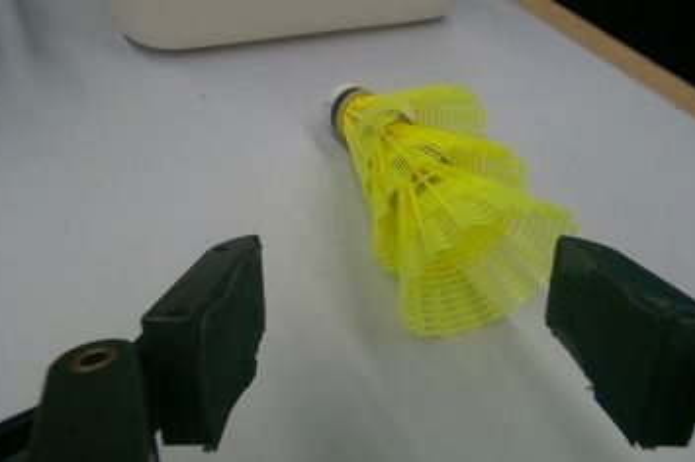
(1) How wide is the yellow shuttlecock where the fingers would close on it? Give it in inches. A rough figure will do. Return JSON.
Solution: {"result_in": 2}
(2) How far into the scene is the yellow shuttlecock, counting from the camera? Give it in inches. A rough figure will do. Return JSON.
Solution: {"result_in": 7}
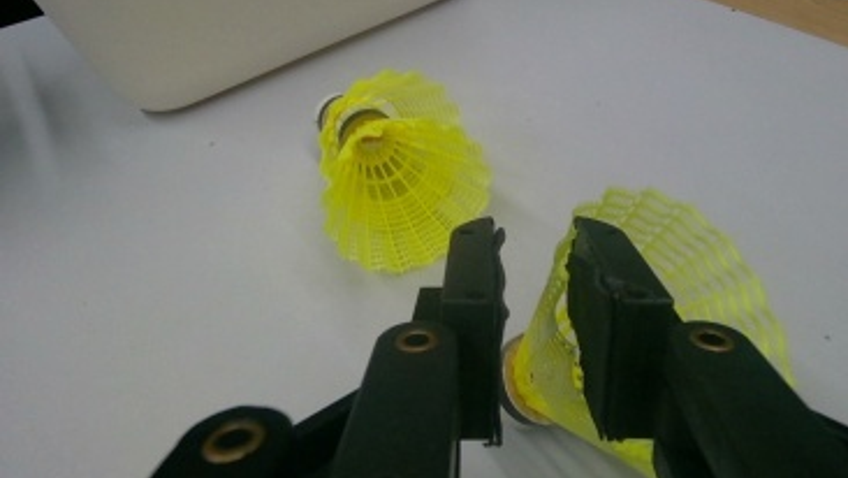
(3) How far into the scene is the yellow shuttlecock at (x=404, y=168), counting from the camera? Give it in inches. A rough figure will do. Return JSON.
Solution: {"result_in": 9}
